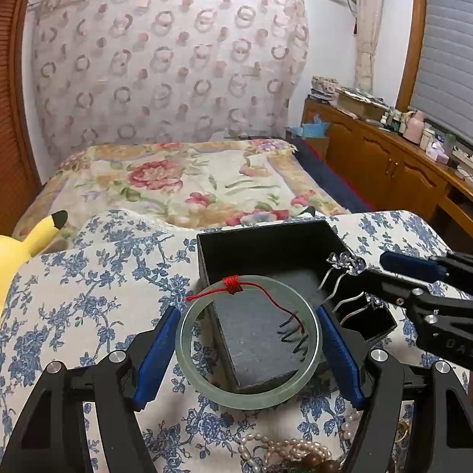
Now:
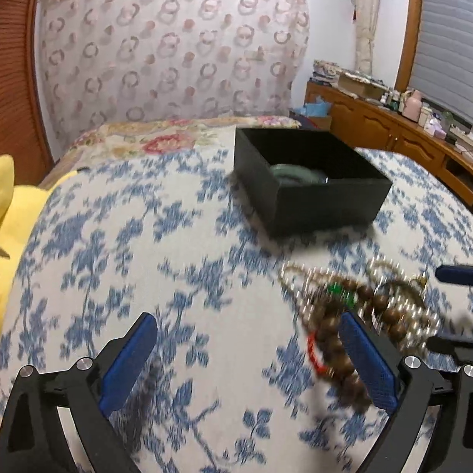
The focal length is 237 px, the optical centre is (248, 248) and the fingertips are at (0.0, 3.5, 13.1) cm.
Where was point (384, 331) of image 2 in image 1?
out of view
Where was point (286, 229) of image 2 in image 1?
[251, 390]
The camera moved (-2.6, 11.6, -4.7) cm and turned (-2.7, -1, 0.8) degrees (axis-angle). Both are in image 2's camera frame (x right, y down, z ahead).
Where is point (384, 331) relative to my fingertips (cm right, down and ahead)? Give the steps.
In image 1: out of view, so can't triangulate
Depth by eye ~ 13.6 cm
Right of the camera ~ 9.3 cm
Down from the camera ~ 5.7 cm
From the fingertips = (right, down, depth) - fingertips = (9.3, 5.7, 13.6) - (0.0, 3.5, 13.1) = (9.3, 2.2, 0.5) cm
Between the fingers? no
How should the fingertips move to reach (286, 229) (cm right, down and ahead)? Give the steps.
In image 1: (251, 390)
Lens distortion: too large to triangulate
Depth by eye ~ 20.1 cm
Right of the camera = (x - centre x) * depth / focal length = (286 - 248) * 20.1 / 237 = 3.2 cm
Down from the camera = (y - centre y) * depth / focal length = (229 - 248) * 20.1 / 237 = -1.6 cm
From the fingertips = (right, down, depth) - fingertips = (3.2, -1.6, 20.1) - (0.0, 3.5, 13.1) = (3.2, -5.1, 7.0) cm
Between the fingers? no
